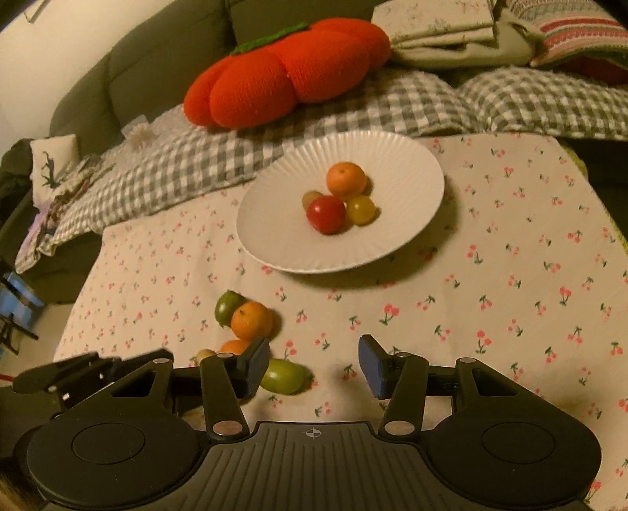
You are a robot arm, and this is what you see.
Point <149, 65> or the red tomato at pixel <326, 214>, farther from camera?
point <149, 65>
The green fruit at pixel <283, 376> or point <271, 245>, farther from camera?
point <271, 245>
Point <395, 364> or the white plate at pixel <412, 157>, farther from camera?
the white plate at pixel <412, 157>
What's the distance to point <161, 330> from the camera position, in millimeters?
296 mm
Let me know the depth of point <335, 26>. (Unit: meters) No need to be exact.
0.33 m
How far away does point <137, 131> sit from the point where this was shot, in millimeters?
554 mm
